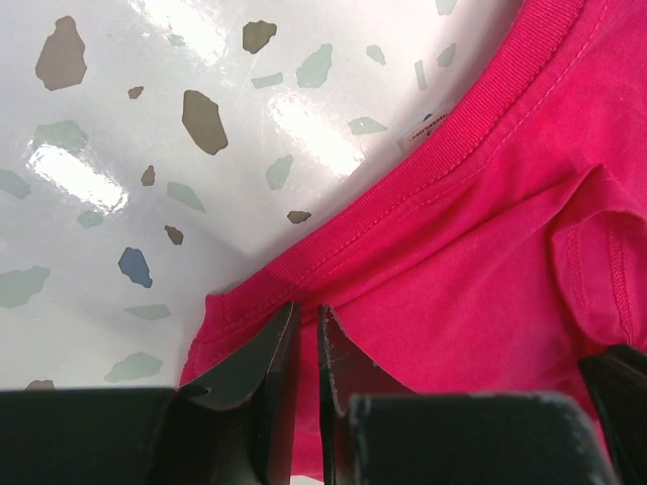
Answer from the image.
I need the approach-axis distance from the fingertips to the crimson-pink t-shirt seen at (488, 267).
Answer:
2 centimetres
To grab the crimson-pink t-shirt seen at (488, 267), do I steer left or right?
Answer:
right
